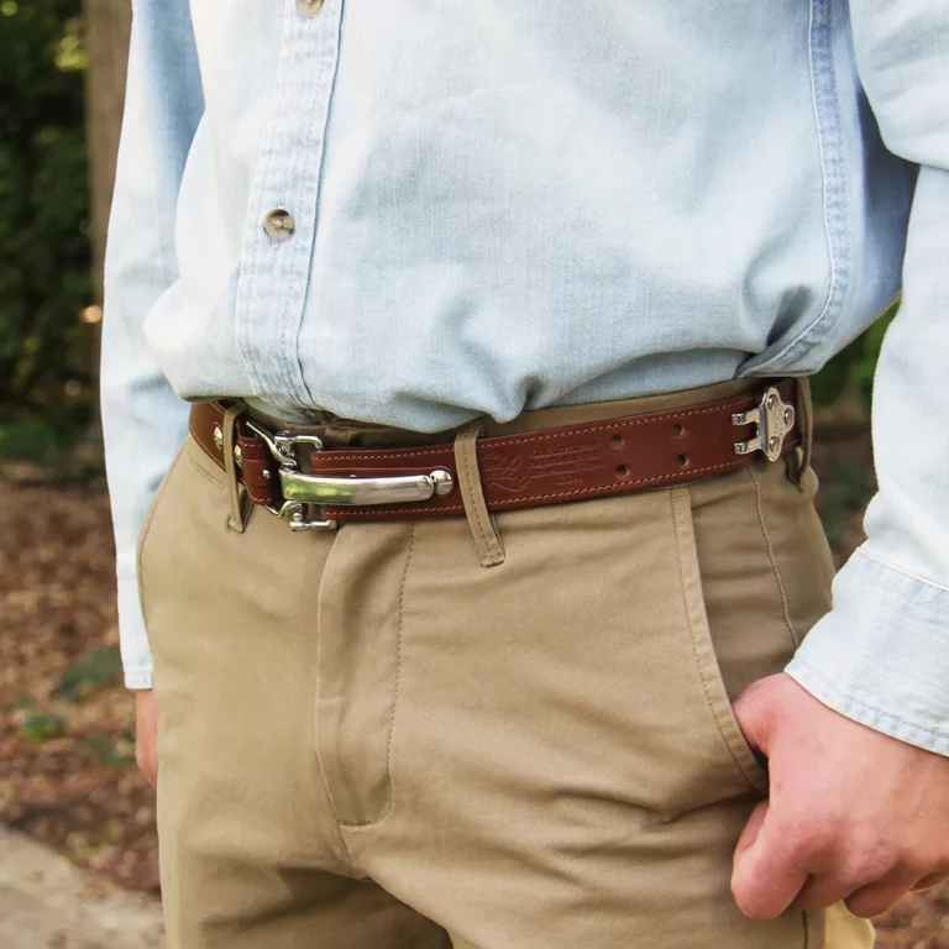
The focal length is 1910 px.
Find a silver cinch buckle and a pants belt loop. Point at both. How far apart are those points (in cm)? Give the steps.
Silver cinch buckle: pixel (337, 489), depth ≈ 89.1 cm
Pants belt loop: pixel (476, 497), depth ≈ 86.9 cm
Offset across the image ≈ 6.5 cm
Depth offset = 89.1 - 86.9 = 2.2 cm
Distance = sqrt(offset across the image^2 + depth offset^2) = sqrt(6.5^2 + 2.2^2) = 6.9 cm
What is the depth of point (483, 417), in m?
0.878
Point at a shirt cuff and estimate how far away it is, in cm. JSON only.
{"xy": [132, 630], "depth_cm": 111.6}
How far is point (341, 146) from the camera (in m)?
0.864
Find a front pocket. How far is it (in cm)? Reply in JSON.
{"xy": [708, 648], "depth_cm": 85.1}
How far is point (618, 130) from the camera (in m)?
0.844
